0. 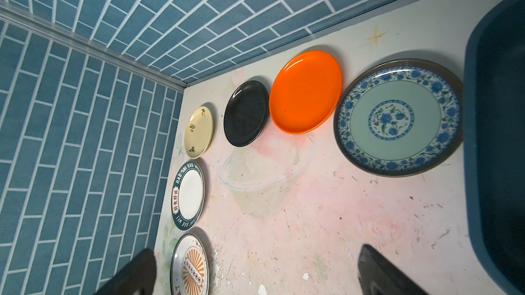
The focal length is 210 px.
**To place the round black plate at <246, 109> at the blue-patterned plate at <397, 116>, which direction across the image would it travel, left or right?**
right

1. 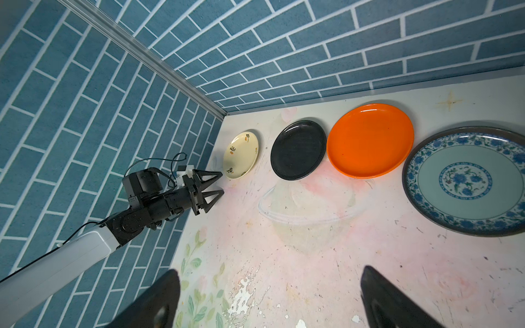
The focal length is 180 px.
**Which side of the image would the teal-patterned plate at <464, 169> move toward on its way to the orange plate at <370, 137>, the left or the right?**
left

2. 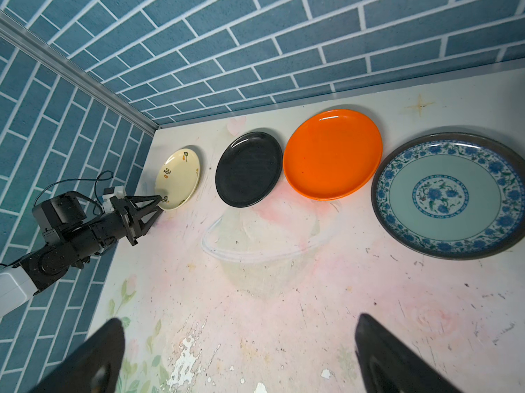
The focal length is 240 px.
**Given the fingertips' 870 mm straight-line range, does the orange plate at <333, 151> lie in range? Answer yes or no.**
yes

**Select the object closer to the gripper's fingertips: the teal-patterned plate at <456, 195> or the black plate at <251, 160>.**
the teal-patterned plate

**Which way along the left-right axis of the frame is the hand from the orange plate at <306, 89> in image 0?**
left

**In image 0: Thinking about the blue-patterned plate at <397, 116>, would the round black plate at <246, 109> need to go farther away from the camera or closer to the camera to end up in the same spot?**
closer

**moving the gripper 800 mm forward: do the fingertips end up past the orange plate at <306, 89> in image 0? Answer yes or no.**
yes

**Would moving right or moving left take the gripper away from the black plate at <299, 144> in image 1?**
left

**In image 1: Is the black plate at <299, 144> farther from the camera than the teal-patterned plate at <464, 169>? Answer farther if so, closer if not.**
farther

